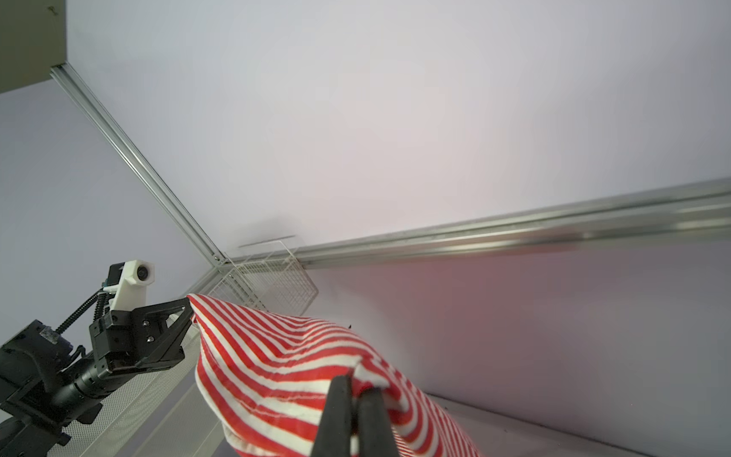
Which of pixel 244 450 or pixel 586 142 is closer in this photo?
pixel 244 450

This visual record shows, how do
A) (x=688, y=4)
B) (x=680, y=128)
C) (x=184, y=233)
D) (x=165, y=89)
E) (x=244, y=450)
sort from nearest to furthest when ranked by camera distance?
(x=244, y=450), (x=688, y=4), (x=680, y=128), (x=165, y=89), (x=184, y=233)

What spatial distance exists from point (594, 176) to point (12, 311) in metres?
0.936

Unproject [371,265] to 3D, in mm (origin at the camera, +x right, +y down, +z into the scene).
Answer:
(9, 57, 484)

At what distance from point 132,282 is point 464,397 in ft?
1.991

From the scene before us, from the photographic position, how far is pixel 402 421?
97mm

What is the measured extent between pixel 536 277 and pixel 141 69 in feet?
2.185

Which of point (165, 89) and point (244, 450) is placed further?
point (165, 89)

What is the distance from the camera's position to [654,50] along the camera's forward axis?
20.0cm

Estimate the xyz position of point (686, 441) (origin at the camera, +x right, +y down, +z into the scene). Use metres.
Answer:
(0.405, 0.252, 0.387)

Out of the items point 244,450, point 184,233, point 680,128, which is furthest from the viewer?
point 184,233

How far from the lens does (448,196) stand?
33.8 cm

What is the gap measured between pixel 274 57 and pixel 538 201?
326mm

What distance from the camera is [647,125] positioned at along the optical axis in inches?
8.81

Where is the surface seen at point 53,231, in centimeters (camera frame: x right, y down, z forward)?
(-65.3, 0.5, 56.8)

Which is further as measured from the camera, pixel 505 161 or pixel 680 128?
pixel 505 161

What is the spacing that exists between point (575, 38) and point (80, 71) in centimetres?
85.2

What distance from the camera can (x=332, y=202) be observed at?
1.426 feet

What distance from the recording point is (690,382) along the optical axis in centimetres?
33.7

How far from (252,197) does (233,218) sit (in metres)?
0.122

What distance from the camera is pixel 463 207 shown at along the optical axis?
0.337 meters

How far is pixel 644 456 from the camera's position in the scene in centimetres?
42.2

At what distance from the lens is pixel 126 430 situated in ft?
1.709
